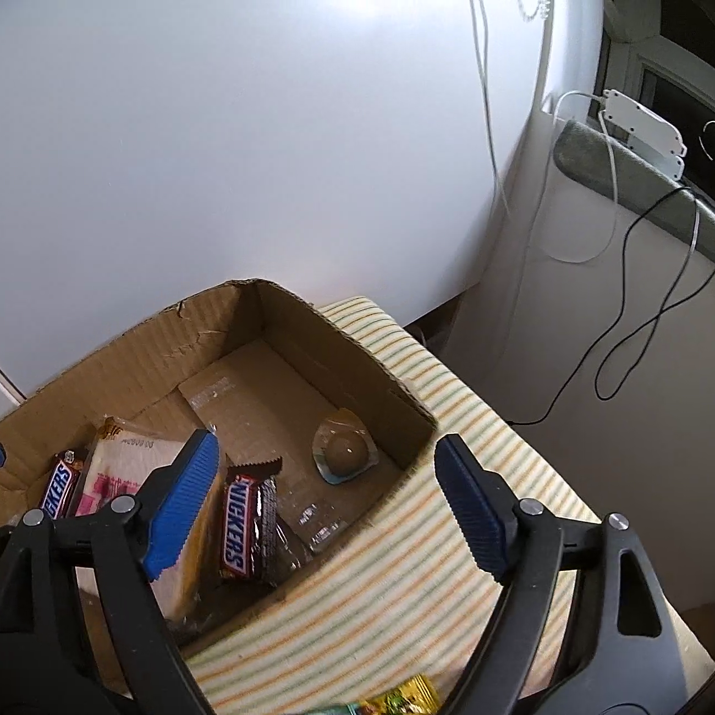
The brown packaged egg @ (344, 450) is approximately 4 cm in width.
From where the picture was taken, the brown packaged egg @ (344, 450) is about 19 cm away.
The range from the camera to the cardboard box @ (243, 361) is 25 cm.
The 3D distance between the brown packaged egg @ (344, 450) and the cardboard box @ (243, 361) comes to 10 cm.
